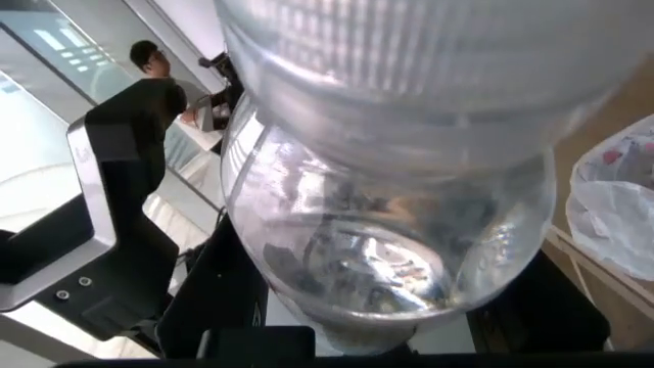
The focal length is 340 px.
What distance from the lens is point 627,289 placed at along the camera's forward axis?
1.660 feet

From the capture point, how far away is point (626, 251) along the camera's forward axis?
1.627 ft

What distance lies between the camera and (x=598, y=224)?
535mm

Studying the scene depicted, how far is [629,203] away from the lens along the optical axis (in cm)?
51.4

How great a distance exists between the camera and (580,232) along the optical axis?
58.2cm

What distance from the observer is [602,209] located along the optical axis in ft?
1.75

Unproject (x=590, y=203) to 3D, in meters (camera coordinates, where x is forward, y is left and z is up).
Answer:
(0.552, -0.438, -0.032)

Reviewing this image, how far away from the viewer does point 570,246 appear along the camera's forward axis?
60.3cm

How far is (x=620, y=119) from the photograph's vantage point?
723 millimetres

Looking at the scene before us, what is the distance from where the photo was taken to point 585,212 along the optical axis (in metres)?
0.56
